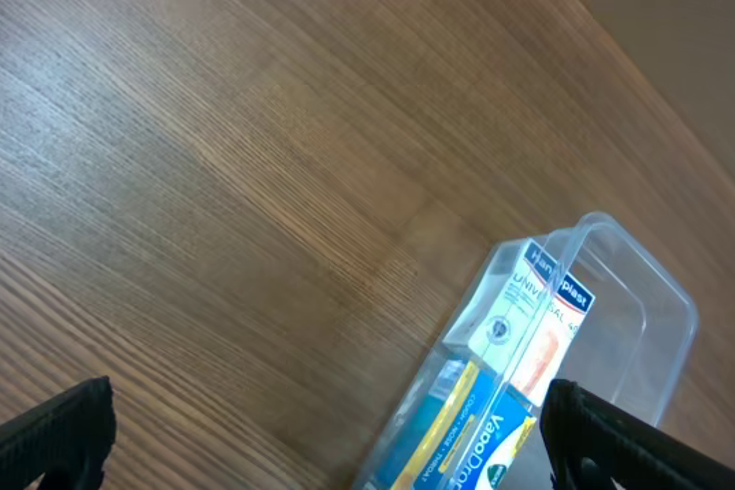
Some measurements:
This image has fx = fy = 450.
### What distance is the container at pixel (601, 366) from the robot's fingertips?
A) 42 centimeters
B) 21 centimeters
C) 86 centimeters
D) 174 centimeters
A)

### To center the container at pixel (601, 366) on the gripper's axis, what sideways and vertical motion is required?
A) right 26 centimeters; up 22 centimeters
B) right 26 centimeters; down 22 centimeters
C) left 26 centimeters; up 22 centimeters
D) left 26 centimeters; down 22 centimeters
B)

